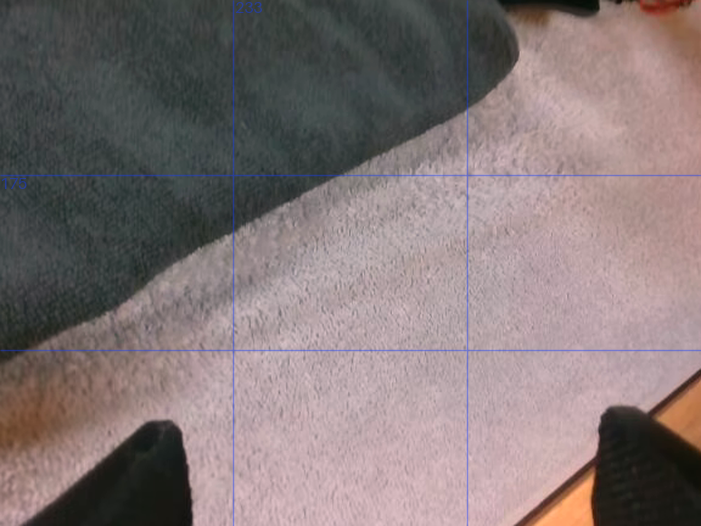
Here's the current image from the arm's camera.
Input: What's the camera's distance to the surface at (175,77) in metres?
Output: 0.283 meters.
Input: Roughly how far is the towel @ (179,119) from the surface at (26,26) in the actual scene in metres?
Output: 0.059 meters.
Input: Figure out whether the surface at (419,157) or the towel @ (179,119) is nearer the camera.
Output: The towel @ (179,119).
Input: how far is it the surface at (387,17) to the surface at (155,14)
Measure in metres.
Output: 0.110 meters.
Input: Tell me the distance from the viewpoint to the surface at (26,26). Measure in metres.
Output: 0.257 meters.
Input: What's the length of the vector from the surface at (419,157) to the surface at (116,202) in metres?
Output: 0.142 meters.
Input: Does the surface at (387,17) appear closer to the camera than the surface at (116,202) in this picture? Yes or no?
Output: No.
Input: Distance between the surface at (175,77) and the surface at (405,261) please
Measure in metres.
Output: 0.124 meters.
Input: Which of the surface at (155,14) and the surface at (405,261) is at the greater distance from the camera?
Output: The surface at (405,261).
